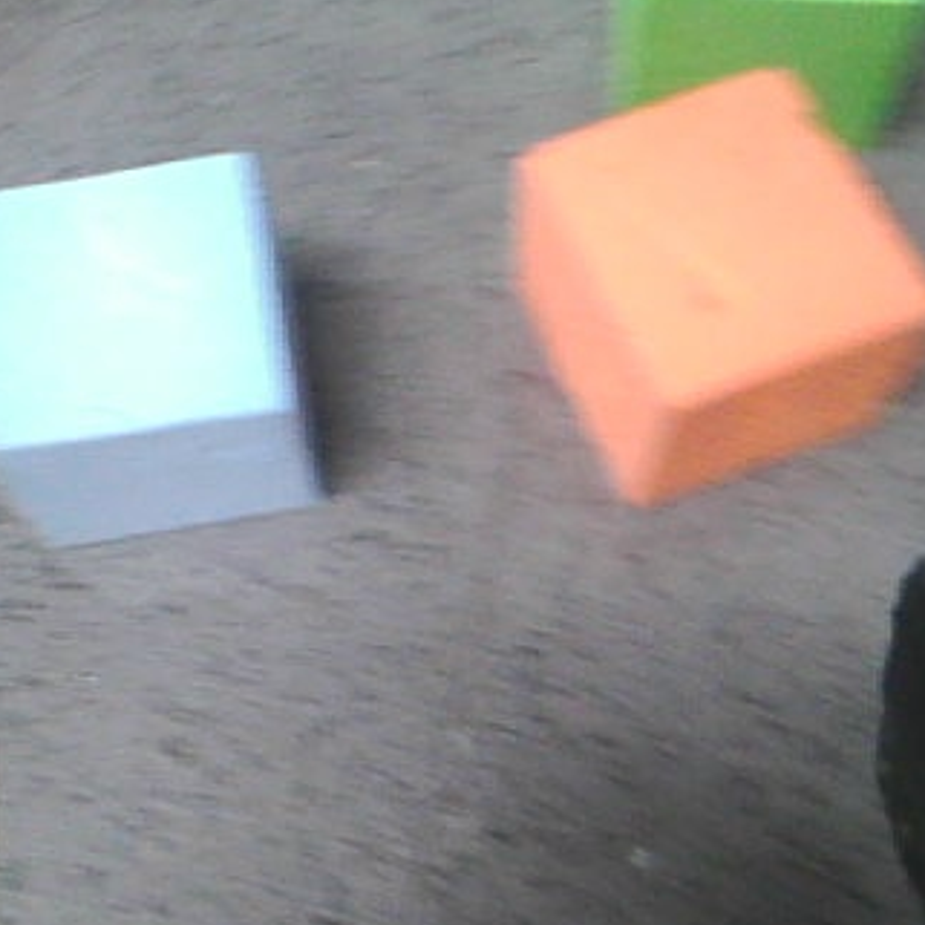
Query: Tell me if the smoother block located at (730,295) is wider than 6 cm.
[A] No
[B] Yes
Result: [B] Yes
